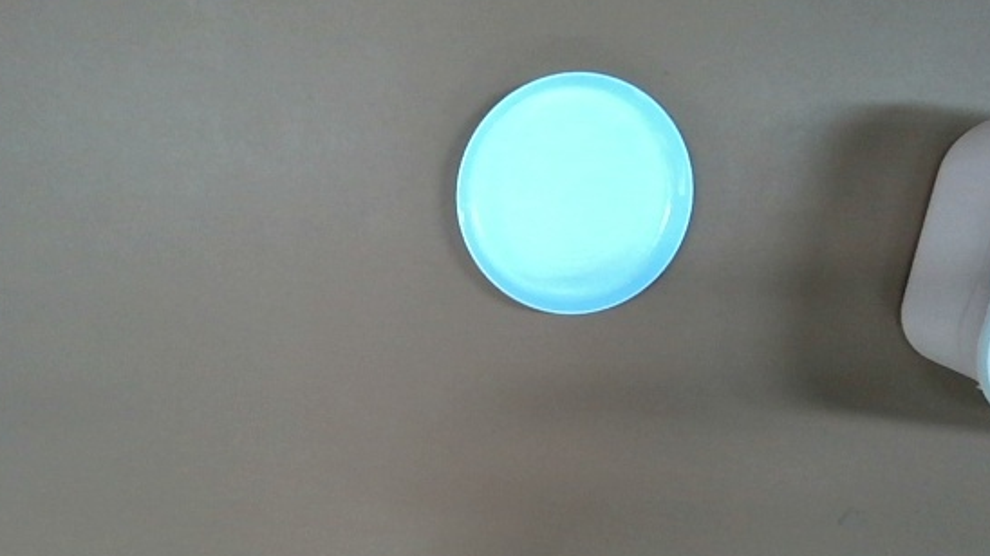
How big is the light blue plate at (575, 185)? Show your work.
Real span ~ 18.6 cm
Edges: (575, 73), (575, 313)
Apparent span = 313 - 73 = 240 px
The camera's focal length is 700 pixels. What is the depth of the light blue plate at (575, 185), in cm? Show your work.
Distance from the camera = focal length * real span / apparent span = 700 * 18.6 / 240 = 54.3 cm
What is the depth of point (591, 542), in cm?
63.6
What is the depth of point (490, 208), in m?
0.564
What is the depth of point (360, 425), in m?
0.608
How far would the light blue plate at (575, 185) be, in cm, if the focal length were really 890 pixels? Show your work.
Distance from the camera = focal length * real span / apparent span = 890 * 18.6 / 240 = 69.0 cm
